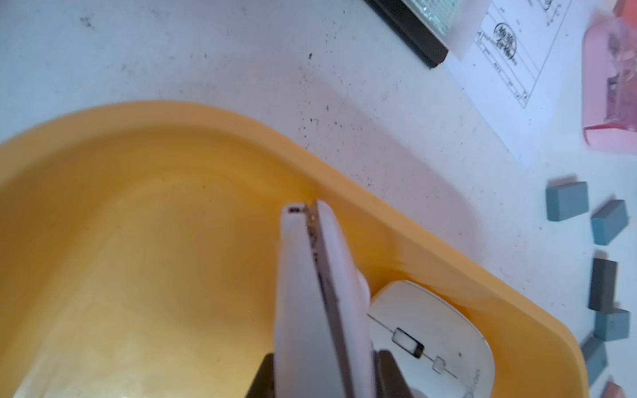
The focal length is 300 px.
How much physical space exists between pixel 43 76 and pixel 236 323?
0.12m

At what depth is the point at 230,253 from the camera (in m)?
0.14

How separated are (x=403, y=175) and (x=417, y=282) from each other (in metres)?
0.06

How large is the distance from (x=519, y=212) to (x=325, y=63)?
18.1 cm

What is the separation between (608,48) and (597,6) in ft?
0.14

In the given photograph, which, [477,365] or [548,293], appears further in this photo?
[548,293]

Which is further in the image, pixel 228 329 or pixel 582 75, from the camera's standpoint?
pixel 582 75

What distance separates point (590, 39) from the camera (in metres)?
0.25

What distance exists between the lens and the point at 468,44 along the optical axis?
19.7 cm

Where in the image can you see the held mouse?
(313, 303)

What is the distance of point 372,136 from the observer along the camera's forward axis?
6.67 inches

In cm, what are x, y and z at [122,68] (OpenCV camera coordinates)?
(-7.8, -4.8, 12.3)

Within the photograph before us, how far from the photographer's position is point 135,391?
128 millimetres

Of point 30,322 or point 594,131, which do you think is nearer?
point 30,322

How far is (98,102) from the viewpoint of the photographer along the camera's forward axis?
120mm

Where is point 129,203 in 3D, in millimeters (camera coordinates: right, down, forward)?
(-75, 2, 123)

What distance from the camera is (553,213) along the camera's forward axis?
0.23 m

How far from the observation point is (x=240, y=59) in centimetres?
14.0
